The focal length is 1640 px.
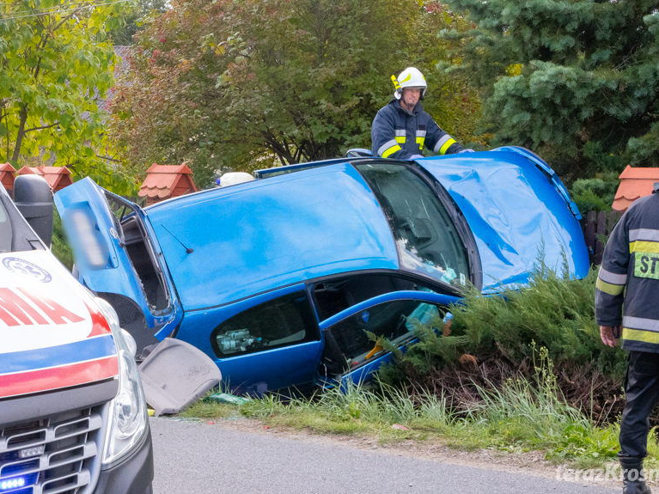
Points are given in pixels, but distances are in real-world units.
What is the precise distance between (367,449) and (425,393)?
2212 mm

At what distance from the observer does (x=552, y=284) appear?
459 inches

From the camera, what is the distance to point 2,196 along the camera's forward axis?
6441 mm

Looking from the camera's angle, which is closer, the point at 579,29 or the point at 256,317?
the point at 256,317

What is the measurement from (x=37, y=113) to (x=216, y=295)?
16666 millimetres

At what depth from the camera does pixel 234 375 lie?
11.4 m

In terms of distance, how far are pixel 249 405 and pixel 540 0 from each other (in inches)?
252

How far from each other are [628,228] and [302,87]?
644 inches

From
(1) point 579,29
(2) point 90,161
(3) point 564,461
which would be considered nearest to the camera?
(3) point 564,461

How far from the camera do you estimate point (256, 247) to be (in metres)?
11.6

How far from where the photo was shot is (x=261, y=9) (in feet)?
74.9

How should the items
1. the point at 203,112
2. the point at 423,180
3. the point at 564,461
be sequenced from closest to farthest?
the point at 564,461, the point at 423,180, the point at 203,112

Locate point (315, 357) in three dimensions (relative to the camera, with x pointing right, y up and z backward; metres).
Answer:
(-0.10, -0.78, -11.59)

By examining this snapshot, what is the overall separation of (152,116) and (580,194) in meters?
8.99

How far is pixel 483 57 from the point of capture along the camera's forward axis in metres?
18.7

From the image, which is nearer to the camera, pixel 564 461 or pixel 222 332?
pixel 564 461

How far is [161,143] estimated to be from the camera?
1007 inches

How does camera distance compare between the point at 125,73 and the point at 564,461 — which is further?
the point at 125,73

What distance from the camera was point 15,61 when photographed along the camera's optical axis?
26.9 meters

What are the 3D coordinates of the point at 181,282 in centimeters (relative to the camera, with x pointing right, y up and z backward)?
(-100, -24, -1117)

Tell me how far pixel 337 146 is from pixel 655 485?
17566 millimetres

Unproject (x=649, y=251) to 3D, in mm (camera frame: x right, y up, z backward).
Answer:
(1433, -19, -7352)

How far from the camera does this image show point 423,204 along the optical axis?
43.2 feet
